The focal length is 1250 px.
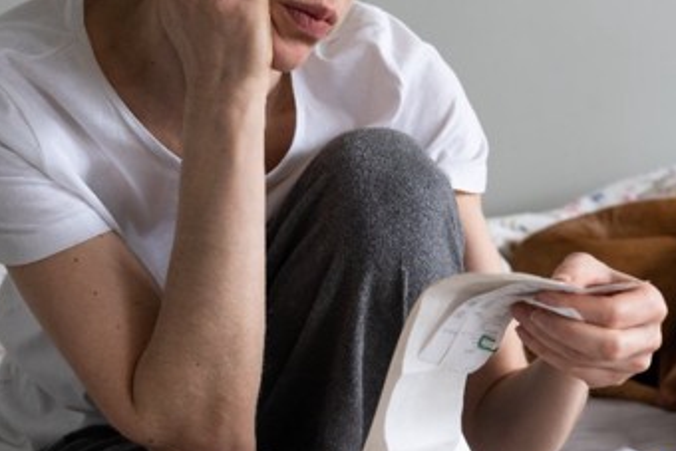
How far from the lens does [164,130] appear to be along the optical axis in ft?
3.66

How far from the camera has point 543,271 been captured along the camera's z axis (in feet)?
6.75

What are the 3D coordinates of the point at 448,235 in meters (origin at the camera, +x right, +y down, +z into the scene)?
(0.09, 0.01, 1.04)

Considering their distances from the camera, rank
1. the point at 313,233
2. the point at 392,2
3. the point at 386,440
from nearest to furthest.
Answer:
the point at 386,440 < the point at 313,233 < the point at 392,2

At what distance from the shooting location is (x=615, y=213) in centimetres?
221

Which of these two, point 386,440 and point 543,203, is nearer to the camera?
point 386,440

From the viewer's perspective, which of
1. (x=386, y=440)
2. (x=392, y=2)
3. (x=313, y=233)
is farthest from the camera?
(x=392, y=2)

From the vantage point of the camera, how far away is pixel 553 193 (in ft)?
8.91

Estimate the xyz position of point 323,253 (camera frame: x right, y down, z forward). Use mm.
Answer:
(-12, 23, 1024)

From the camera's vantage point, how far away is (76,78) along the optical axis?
1.06m

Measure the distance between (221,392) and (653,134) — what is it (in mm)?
1910

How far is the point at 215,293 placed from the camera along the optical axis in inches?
37.1

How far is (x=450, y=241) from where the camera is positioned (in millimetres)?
1047

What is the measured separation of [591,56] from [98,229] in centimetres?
185

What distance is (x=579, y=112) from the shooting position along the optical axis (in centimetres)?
268

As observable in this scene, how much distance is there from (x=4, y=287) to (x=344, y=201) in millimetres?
356

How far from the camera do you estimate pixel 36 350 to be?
44.0 inches

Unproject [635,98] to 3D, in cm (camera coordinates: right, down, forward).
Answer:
(65, -28, 266)

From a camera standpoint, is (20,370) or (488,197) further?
(488,197)

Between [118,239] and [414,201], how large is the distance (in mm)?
241

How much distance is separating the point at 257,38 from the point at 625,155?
72.4 inches

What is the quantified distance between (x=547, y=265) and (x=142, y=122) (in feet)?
3.66

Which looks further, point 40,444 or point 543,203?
point 543,203
